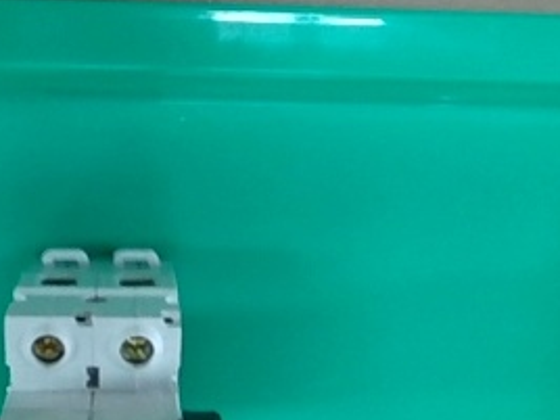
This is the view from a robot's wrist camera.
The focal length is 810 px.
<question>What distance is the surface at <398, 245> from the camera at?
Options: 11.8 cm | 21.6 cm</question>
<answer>21.6 cm</answer>
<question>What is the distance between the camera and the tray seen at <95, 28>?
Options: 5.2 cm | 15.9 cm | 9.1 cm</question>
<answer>15.9 cm</answer>
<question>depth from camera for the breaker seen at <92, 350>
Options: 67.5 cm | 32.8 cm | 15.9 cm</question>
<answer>15.9 cm</answer>
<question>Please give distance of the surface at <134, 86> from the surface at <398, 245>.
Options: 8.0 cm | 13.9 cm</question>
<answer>8.0 cm</answer>
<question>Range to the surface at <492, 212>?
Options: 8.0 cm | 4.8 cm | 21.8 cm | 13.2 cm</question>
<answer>21.8 cm</answer>
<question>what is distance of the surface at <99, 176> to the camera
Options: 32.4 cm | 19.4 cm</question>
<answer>19.4 cm</answer>
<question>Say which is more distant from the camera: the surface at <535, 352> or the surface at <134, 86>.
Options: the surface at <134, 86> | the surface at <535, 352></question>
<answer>the surface at <535, 352></answer>
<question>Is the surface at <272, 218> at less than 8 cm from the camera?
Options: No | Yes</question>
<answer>No</answer>
